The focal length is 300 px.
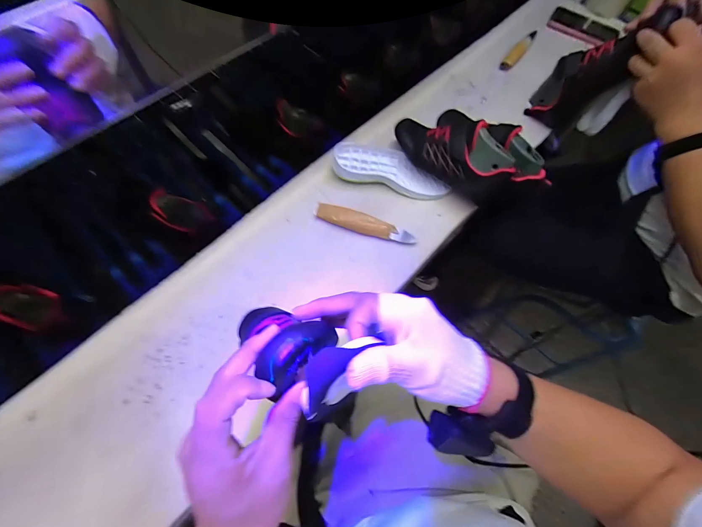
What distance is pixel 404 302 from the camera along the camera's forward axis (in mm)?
259

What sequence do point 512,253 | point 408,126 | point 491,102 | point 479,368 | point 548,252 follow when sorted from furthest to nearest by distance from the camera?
point 512,253 > point 548,252 > point 491,102 > point 408,126 > point 479,368

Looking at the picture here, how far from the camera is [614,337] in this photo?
828 millimetres

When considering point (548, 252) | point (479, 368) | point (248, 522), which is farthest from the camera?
point (548, 252)

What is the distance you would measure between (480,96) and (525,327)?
810 millimetres

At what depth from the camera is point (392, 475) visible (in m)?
0.455

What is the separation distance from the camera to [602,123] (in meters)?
0.572

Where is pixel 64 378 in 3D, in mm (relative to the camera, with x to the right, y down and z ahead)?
(-372, 148, 393)

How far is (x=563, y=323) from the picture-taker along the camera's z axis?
3.067ft

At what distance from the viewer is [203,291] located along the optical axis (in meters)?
0.444

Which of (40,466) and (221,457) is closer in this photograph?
(221,457)

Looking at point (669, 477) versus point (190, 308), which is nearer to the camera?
point (669, 477)

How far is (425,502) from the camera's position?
0.377m

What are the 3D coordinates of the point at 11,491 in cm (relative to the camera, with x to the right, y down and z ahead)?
(-39.1, 26.2, 34.8)

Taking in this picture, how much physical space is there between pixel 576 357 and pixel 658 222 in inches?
24.40

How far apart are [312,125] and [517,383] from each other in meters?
0.542

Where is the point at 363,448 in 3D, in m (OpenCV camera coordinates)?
(0.020, 0.296, 0.483)

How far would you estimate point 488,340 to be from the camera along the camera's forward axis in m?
1.188

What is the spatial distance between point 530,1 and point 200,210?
0.947m

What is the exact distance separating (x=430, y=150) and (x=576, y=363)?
961 millimetres

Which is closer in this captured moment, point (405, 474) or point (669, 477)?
point (669, 477)

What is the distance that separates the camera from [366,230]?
1.569 ft

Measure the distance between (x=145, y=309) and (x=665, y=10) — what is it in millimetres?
867
